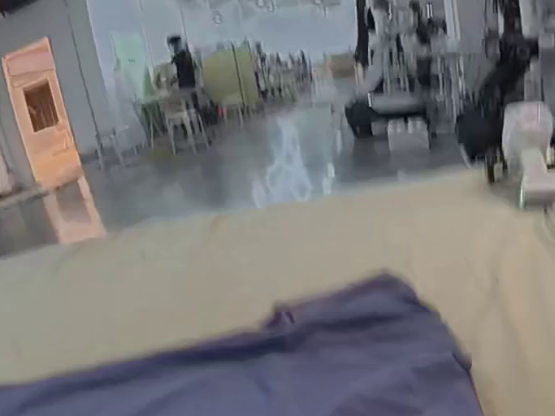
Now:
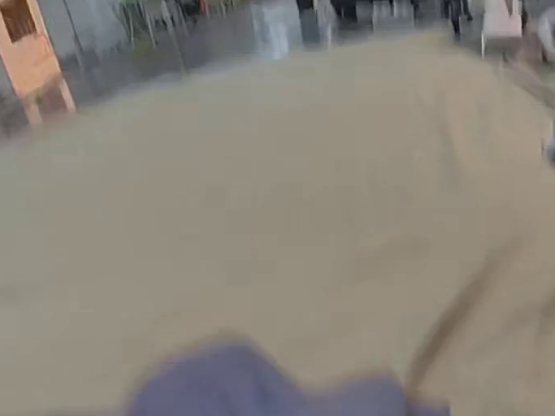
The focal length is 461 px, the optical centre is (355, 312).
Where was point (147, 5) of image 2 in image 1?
[167, 108]
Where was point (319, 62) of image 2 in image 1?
[360, 207]
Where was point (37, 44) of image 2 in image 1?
[59, 136]
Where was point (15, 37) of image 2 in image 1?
[37, 126]
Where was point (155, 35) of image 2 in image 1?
[175, 140]
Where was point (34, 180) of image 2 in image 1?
[75, 314]
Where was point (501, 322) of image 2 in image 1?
out of view
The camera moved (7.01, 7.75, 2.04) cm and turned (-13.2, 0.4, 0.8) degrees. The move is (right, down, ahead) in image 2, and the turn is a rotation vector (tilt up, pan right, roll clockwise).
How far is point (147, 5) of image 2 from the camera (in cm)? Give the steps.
Match in image 1: (167, 108)
Lens distortion: too large to triangulate
Depth by eye ≈ 517.8 cm
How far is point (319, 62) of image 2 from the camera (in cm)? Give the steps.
Match in image 1: (360, 207)
Lens distortion: too large to triangulate
Depth by eye ≈ 78.6 cm
